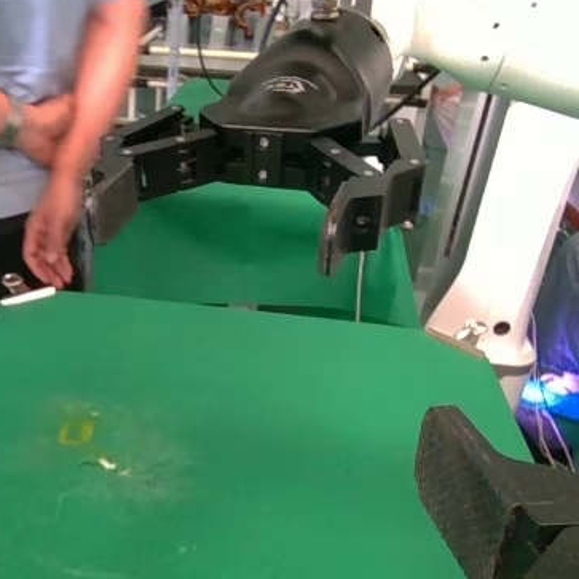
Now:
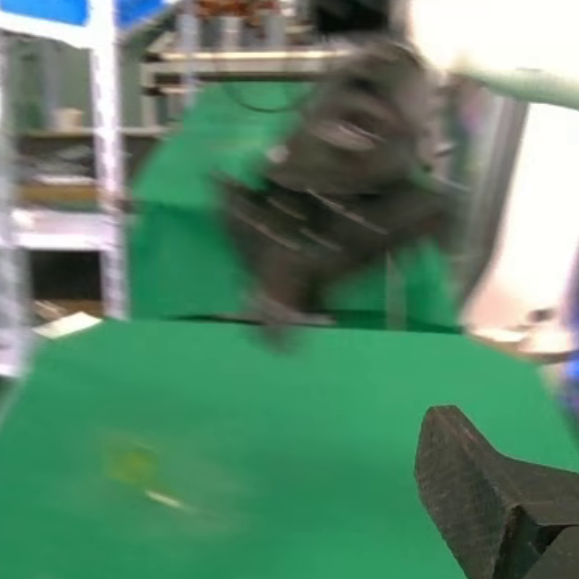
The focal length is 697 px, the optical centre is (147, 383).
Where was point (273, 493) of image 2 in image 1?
[214, 463]
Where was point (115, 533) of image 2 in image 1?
[52, 492]
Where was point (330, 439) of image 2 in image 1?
[276, 415]
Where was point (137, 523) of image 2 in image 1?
[75, 484]
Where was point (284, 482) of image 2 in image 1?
[226, 453]
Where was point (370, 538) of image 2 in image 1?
[305, 509]
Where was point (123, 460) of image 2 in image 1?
[68, 424]
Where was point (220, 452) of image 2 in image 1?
[166, 421]
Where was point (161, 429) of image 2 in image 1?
[110, 397]
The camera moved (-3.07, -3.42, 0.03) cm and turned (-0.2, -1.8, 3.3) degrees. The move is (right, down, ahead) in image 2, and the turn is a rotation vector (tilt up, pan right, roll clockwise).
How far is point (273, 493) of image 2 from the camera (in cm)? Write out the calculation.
In image 1: (214, 463)
Lens distortion: small
Without the rotation = (214, 463) rotated by (0.2, 1.8, -3.3) degrees = (241, 456)
Parallax in y = 456 - 493 = -37 px
Pixels from centre = 456 - 383 = 73 px
Depth = (focal length * move down - pixels from centre * move ahead) / parallax = (697 * (-3.42) - 73 * 0.03) / (-37) = (-2383.74 - 2.19) / (-37) = -2385.93 / (-37) = 64.5 cm
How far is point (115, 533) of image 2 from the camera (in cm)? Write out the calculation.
In image 1: (52, 492)
Lens distortion: small
Without the rotation = (52, 492) rotated by (0.2, 1.8, -3.3) degrees = (81, 494)
Parallax in y = 494 - 533 = -39 px
Pixels from centre = 494 - 383 = 111 px
Depth = (focal length * move down - pixels from centre * move ahead) / parallax = (697 * (-3.42) - 111 * 0.03) / (-39) = (-2383.74 - 3.33) / (-39) = -2387.07 / (-39) = 61.2 cm
